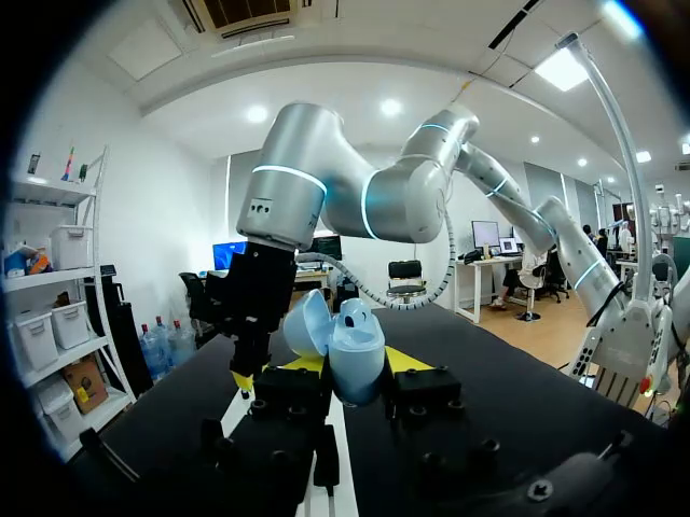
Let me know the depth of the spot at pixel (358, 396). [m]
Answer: 0.091
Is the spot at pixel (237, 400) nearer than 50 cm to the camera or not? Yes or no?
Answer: yes
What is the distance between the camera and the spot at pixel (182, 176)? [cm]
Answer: 203.3
